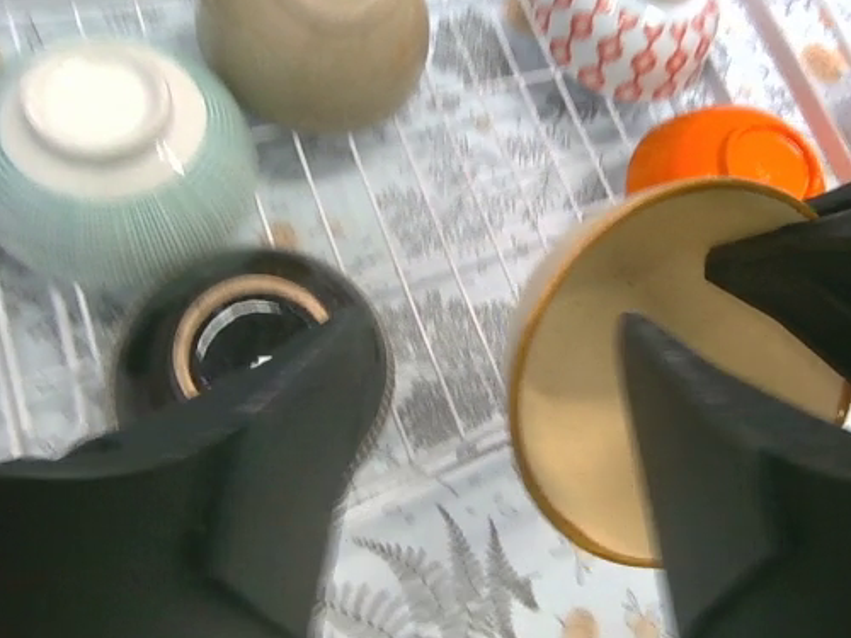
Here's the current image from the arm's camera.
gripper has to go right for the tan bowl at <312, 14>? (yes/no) No.
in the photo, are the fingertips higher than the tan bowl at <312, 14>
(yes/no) No.
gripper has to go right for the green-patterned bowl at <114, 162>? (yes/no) No.
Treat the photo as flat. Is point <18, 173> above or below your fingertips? In the photo, point <18, 173> is above the fingertips.
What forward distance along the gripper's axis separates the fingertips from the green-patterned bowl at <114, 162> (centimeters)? 9.6 centimeters more.
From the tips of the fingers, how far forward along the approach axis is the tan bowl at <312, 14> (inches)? It's 6.7 inches.
